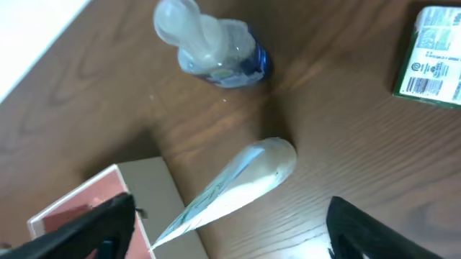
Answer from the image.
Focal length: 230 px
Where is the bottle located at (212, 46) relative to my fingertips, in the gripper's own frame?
left: 0.014 m, up: 0.053 m, forward: 0.130 m
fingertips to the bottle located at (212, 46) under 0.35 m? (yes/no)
yes
